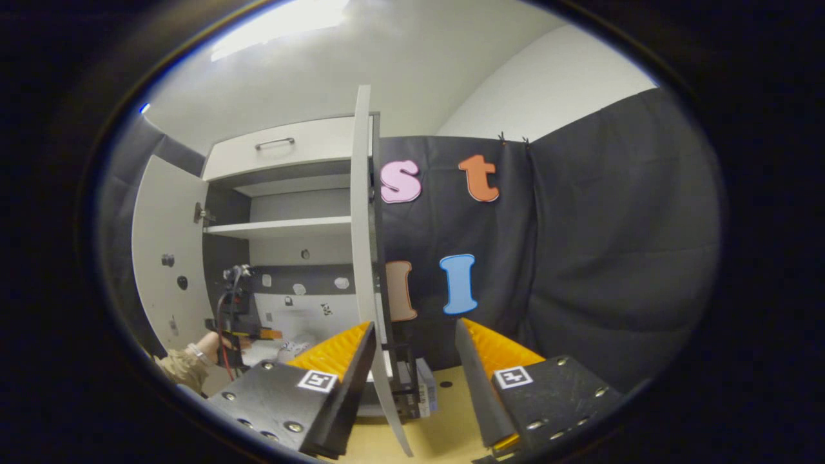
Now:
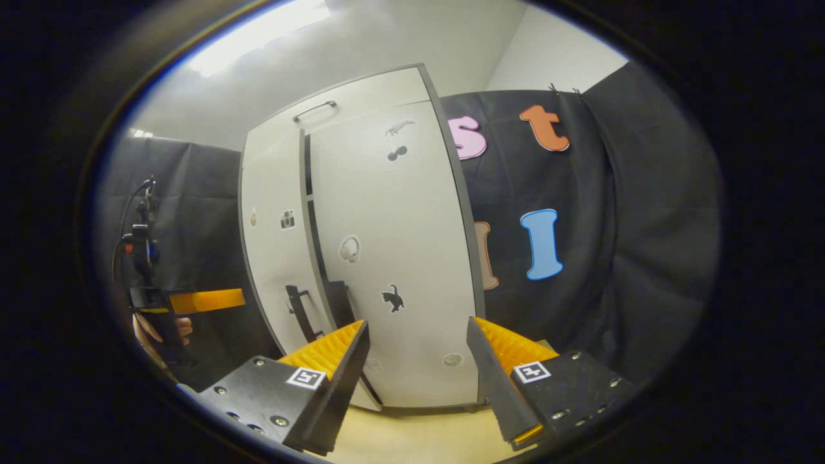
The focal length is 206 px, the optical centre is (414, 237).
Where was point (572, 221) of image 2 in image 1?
[488, 265]
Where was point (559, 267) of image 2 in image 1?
[474, 304]
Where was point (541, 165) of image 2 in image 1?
[467, 213]
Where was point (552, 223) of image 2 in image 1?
[469, 267]
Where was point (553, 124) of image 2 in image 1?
[488, 174]
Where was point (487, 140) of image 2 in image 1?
[422, 186]
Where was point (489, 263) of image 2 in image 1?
[409, 298]
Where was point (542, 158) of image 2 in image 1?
[470, 207]
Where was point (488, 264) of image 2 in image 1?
[407, 298]
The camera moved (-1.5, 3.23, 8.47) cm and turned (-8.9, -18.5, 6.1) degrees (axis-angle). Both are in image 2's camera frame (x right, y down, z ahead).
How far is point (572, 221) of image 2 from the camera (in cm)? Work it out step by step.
Same point in image 1: (488, 265)
Lens distortion: too large to triangulate
Depth ≈ 59.5 cm
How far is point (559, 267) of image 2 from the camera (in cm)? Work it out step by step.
Same point in image 1: (474, 304)
Lens distortion: too large to triangulate
Depth ≈ 61.2 cm
